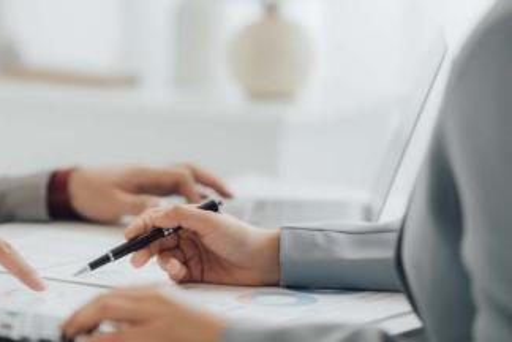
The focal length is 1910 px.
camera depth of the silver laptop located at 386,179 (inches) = 72
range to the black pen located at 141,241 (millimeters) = 1579
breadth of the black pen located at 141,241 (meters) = 0.01
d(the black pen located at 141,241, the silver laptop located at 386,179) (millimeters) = 351
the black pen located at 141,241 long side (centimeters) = 14
